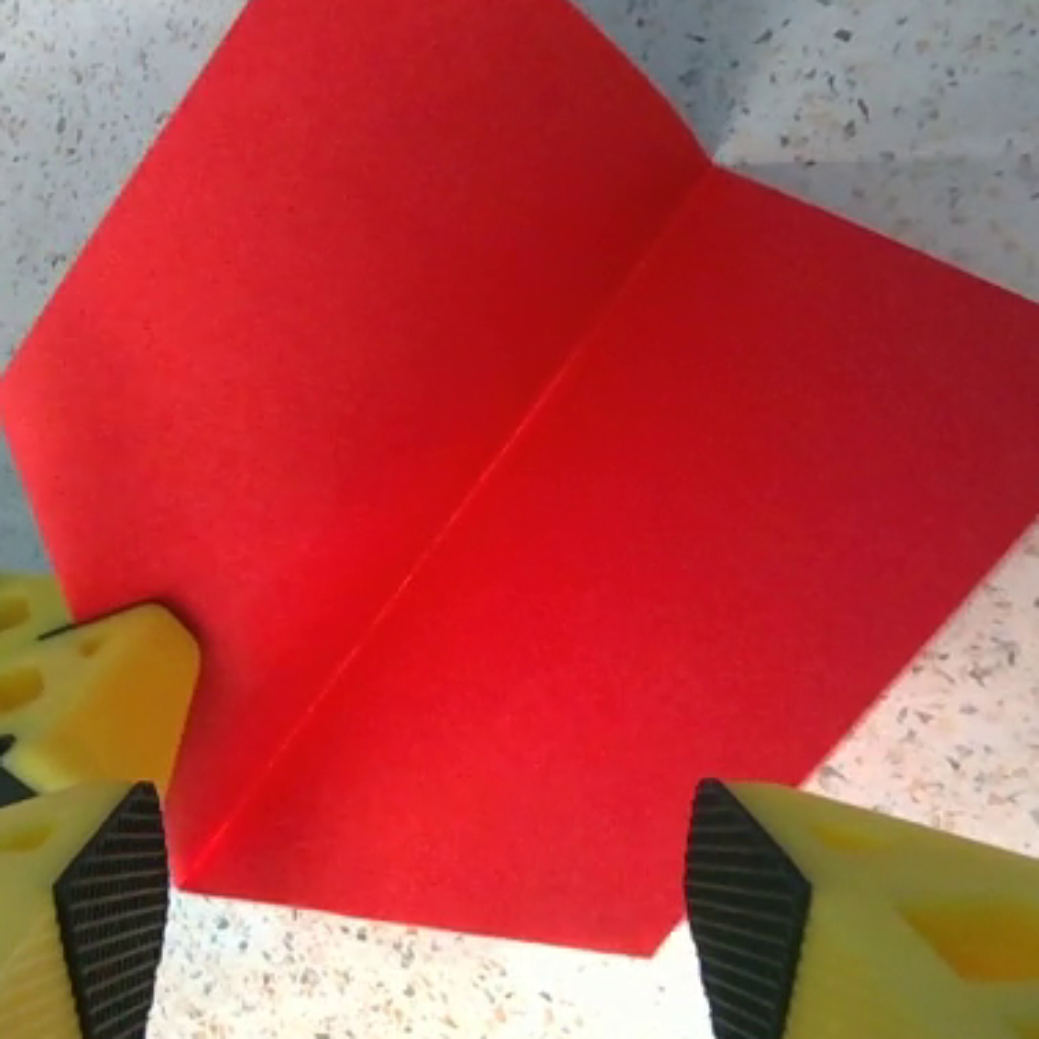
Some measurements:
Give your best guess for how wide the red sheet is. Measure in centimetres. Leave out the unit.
15
